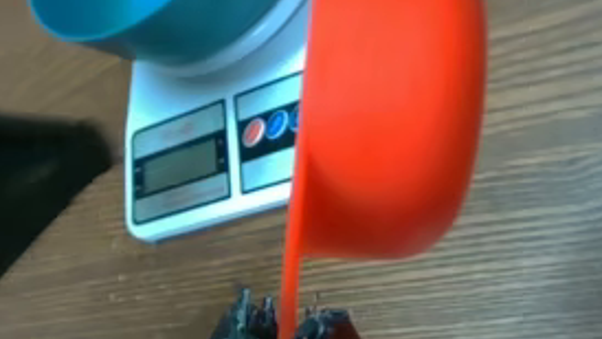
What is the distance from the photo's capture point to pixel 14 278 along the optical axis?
46.5cm

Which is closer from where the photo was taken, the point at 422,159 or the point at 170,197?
the point at 422,159

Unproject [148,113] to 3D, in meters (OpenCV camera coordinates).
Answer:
(-0.089, -0.033, 0.416)

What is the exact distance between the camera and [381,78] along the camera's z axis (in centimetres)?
9.0

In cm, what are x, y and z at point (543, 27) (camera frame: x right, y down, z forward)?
(11.2, -6.6, 32.3)

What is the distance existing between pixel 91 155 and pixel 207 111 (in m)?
0.14

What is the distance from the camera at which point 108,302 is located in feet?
1.35

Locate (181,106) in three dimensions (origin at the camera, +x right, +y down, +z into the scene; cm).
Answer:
(-6.8, -3.6, 40.2)

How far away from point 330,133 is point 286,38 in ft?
0.95

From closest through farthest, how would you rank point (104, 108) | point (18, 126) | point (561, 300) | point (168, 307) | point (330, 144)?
point (330, 144)
point (18, 126)
point (561, 300)
point (168, 307)
point (104, 108)

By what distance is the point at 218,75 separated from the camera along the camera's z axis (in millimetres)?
393

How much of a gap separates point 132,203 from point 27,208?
0.17m

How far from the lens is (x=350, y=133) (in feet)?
0.30

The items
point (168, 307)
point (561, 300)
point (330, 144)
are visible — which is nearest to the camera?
point (330, 144)

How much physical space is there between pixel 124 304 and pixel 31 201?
182 millimetres

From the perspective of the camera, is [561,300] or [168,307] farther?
[168,307]

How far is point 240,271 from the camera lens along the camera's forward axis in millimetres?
369

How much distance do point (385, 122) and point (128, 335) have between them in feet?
1.10

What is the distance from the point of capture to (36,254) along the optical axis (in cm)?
46.1

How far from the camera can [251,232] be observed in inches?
14.73

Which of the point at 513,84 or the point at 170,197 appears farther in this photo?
the point at 170,197

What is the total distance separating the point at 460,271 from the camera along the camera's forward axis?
0.31 metres

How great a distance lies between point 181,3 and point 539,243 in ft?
0.61
